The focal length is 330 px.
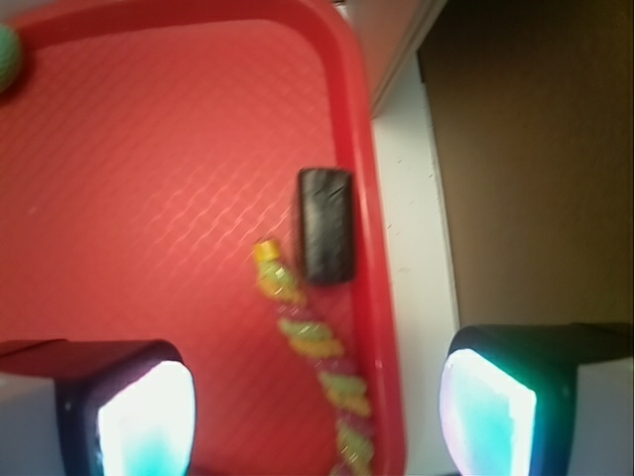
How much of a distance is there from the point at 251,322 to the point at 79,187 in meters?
0.12

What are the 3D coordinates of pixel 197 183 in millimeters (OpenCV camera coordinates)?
(-56, -32, 175)

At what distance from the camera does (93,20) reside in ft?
0.55

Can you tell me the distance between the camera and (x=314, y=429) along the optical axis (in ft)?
0.56

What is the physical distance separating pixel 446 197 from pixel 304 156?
85mm

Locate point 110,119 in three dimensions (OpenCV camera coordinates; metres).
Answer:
(-0.104, -0.067, 0.172)

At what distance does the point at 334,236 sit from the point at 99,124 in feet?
0.47

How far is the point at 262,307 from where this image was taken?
0.17m

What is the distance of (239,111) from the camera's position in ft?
0.59

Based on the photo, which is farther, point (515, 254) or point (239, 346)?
point (239, 346)

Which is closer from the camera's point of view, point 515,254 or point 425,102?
point 515,254

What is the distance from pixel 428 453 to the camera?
182mm

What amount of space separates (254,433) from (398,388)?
79mm

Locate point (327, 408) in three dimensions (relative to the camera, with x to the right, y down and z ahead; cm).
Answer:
(1.4, 8.9, 17.3)

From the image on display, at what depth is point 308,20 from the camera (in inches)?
6.89

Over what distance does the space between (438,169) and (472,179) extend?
0.04 meters

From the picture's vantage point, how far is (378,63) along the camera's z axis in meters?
0.15

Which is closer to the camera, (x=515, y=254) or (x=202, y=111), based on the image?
(x=515, y=254)

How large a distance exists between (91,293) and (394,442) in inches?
6.71

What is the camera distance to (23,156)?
0.17 meters

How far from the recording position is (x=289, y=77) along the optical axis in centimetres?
18.4
